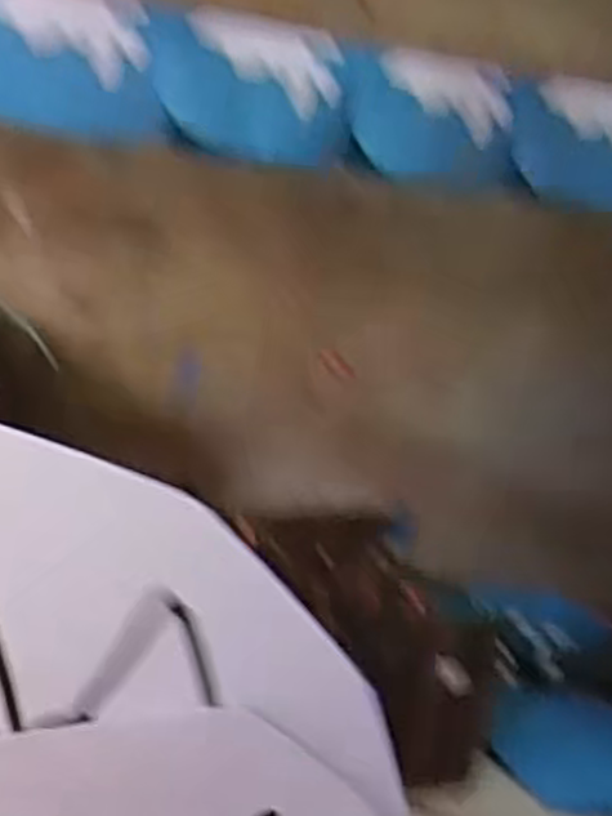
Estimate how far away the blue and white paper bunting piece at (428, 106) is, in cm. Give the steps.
Edge pixels: (347, 115), (511, 115)
Physical span ~ 15.4 cm
Span in the image = 511 - 347 = 164 px
Focal length ~ 1020 px
Distance from the camera = focal length * physical span / span in the image = 1020 * 15.4 / 164 = 95.8 cm
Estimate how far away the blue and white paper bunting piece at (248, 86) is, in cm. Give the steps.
Edge pixels: (154, 86), (341, 87)
Physical span ~ 16.3 cm
Span in the image = sqrt((341 - 154)**2 + (87 - 86)**2) = 187 px
Distance from the camera = focal length * physical span / span in the image = 1020 * 16.3 / 187 = 88.9 cm
